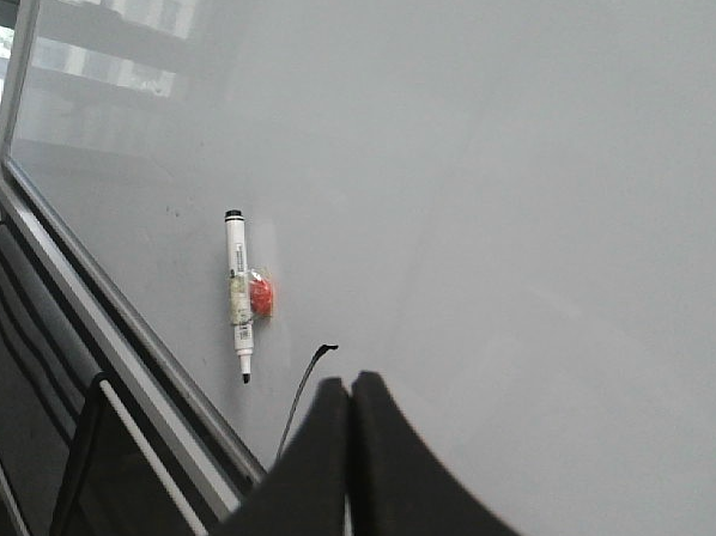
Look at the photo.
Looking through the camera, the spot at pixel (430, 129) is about 36.2 centimetres away.
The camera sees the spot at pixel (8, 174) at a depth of 87.3 centimetres.
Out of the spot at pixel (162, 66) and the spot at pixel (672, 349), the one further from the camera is the spot at pixel (162, 66).
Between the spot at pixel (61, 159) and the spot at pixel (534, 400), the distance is 66.3 centimetres.
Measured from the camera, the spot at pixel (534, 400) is 31.6 centimetres away.
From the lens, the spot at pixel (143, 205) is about 60.1 centimetres away.
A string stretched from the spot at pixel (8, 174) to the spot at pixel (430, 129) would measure 76.2 centimetres.
